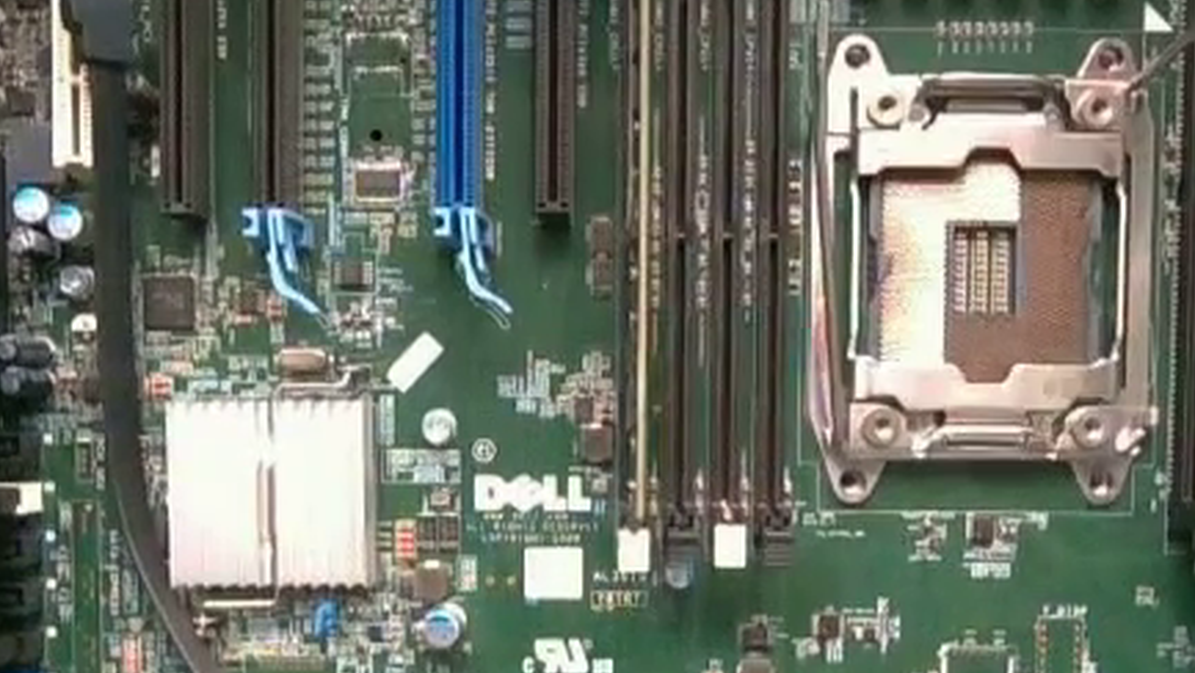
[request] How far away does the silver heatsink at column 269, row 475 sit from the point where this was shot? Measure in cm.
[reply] 23.8
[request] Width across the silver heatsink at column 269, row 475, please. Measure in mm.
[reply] 45
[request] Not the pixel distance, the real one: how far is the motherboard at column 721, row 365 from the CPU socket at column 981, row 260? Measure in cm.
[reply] 6.2
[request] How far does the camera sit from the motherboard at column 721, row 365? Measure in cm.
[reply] 24.1
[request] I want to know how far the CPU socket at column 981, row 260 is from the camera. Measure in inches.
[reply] 9.5
